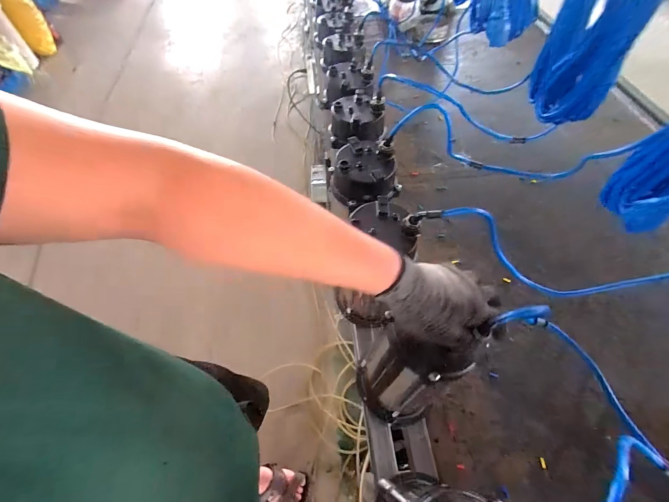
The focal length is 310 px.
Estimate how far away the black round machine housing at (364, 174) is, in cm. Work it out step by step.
Edge pixels: (351, 138), (351, 210)
Real size ~ 13.3 cm
Apparent size = 210 - 138 = 72 px
Depth = focal length * real size / apparent size = 310 * 13.3 / 72 = 57.3 cm
